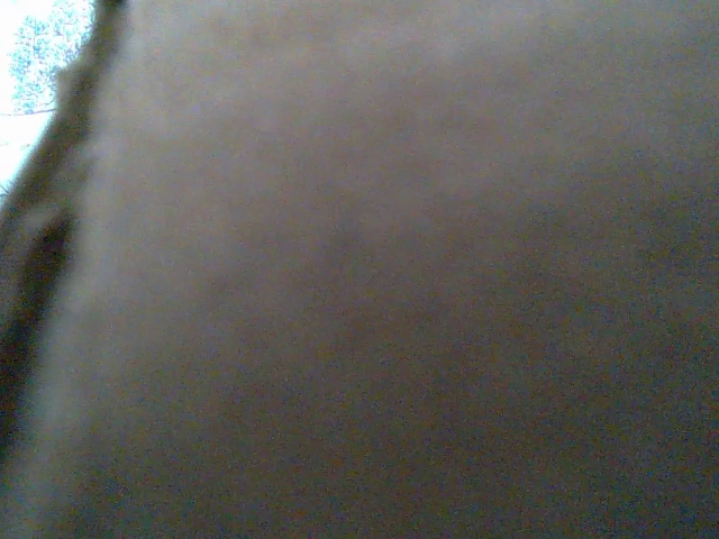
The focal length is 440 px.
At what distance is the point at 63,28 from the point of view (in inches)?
6.50

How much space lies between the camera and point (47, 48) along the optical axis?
0.165 metres

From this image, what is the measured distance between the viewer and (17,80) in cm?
16.5

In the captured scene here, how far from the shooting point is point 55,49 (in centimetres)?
16.5

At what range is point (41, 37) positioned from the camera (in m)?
0.165

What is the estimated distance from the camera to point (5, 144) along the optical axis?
0.165 m

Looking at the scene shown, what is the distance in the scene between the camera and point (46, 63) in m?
0.165
